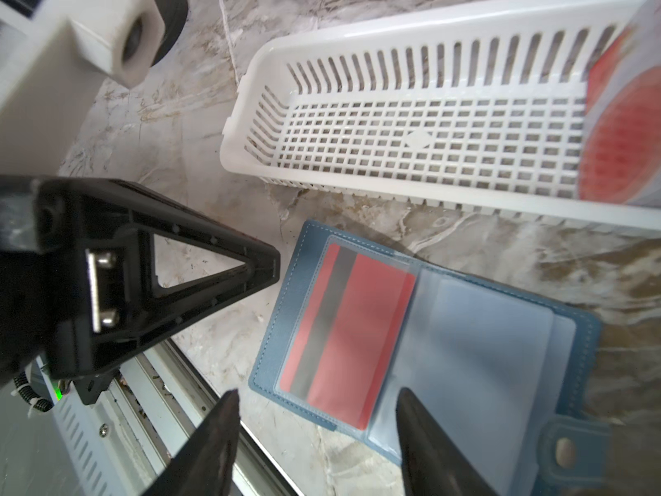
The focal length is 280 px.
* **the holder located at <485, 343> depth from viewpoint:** 14.4 cm
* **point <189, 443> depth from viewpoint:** 6.8 cm
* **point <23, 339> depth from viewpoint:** 8.2 cm
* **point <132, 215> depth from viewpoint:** 9.7 cm
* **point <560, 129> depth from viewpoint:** 16.4 cm
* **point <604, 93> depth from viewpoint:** 14.3 cm
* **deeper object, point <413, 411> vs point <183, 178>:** point <183, 178>
